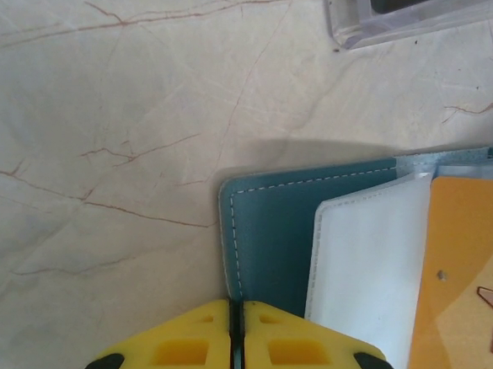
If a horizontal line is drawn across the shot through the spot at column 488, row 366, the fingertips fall above it.
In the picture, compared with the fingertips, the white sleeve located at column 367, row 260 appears higher.
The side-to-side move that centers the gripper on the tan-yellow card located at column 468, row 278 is 7 centimetres to the right.
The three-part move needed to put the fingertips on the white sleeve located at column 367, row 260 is 4 centimetres to the right, 2 centimetres up and 1 centimetre forward.
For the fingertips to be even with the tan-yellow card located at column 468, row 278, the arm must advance 1 centimetre.
